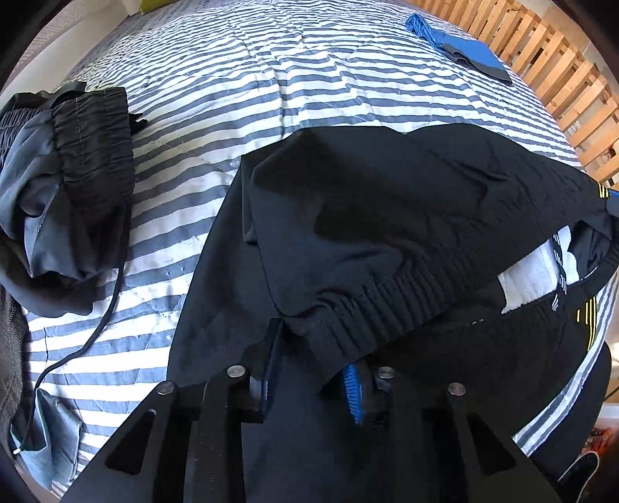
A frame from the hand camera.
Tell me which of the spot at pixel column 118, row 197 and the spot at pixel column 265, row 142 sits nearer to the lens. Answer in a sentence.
Of the spot at pixel column 118, row 197 and the spot at pixel column 265, row 142, the shallower in depth is the spot at pixel column 118, row 197.
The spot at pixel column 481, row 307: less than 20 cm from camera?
yes
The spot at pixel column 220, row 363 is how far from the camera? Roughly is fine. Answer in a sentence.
The camera is separated from the spot at pixel column 220, row 363 by 12 cm.
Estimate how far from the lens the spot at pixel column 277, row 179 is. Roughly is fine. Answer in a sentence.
The picture puts the spot at pixel column 277, row 179 at a depth of 14 cm.
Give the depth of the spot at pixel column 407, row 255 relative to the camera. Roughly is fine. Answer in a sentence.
The estimated depth of the spot at pixel column 407, row 255 from the camera is 13 cm.
